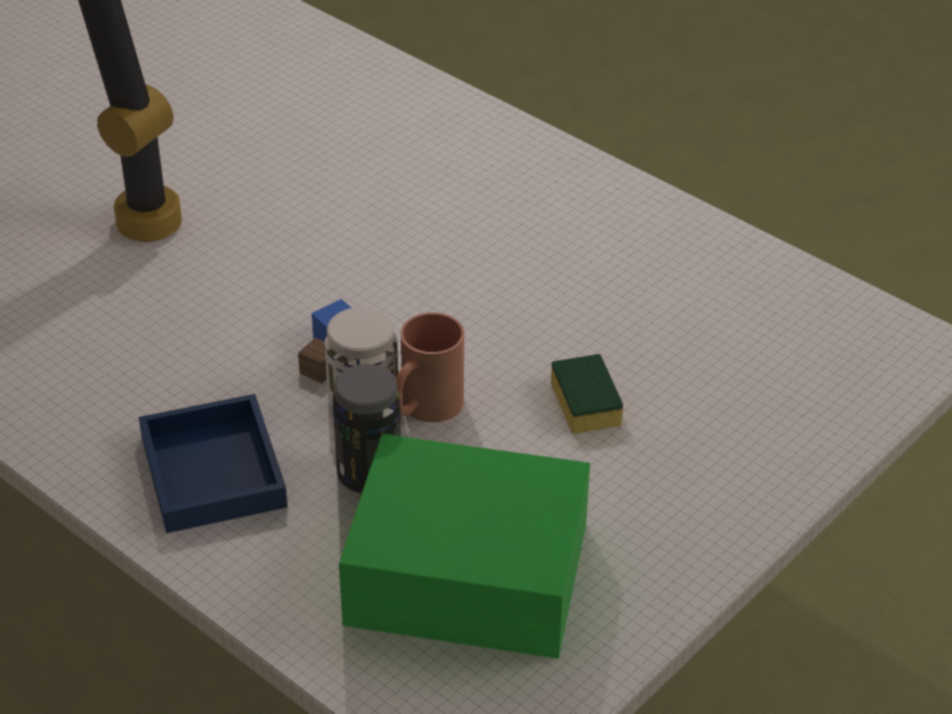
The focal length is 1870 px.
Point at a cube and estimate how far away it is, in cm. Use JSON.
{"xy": [313, 361], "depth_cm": 205.7}
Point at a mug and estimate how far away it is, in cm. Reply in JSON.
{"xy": [431, 367], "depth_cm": 197.5}
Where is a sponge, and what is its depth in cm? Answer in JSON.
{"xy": [586, 394], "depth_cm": 201.6}
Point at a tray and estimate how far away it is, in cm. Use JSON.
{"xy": [212, 463], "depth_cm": 197.4}
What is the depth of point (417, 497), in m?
1.818
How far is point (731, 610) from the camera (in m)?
1.846
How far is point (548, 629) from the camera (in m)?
1.756
